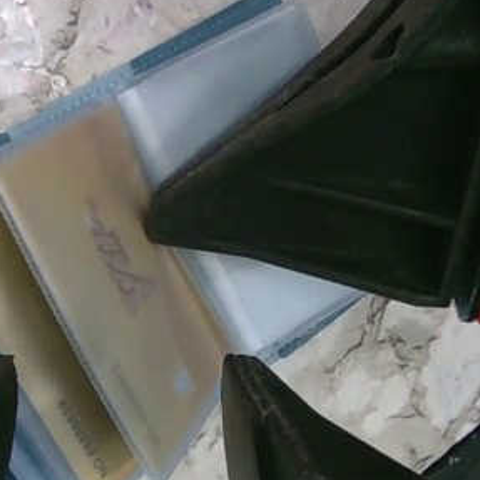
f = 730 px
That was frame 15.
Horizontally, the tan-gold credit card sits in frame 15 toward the left.
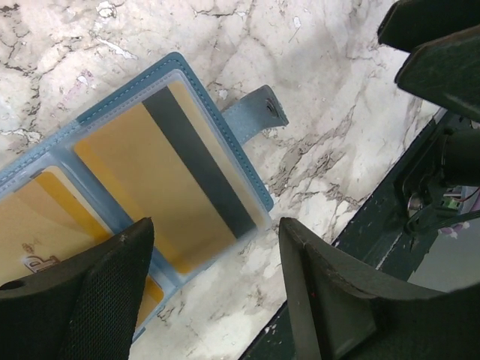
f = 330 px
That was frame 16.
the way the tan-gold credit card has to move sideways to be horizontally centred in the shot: right.
